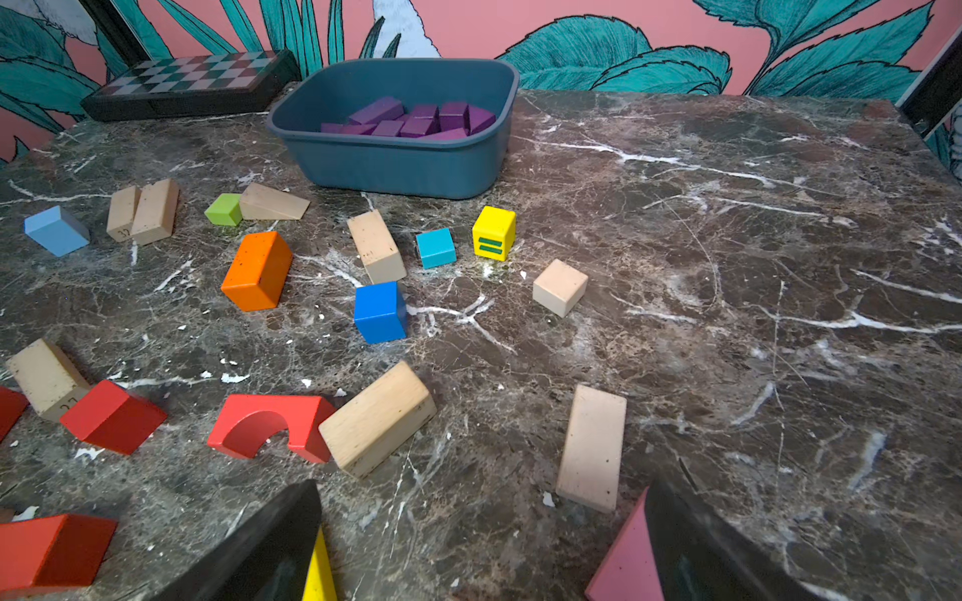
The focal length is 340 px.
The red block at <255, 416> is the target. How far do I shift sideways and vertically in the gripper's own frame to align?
Left: 13.3 cm, down: 5.5 cm
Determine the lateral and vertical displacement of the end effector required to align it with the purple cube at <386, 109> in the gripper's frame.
Left: 11.2 cm, up: 10.8 cm
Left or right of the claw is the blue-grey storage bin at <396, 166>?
Left
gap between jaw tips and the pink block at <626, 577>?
Approx. 11.1 cm
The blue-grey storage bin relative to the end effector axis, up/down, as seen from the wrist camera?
Up: 5.9 cm
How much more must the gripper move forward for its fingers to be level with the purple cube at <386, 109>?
Approx. 39.7 cm
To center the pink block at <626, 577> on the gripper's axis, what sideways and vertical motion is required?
Right: 6.8 cm, down: 8.4 cm
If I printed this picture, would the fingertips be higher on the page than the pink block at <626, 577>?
Yes
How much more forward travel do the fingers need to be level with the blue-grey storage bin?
Approx. 27.9 cm
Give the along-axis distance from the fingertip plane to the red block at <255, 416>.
Approx. 9.0 cm
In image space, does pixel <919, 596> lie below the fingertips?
Yes
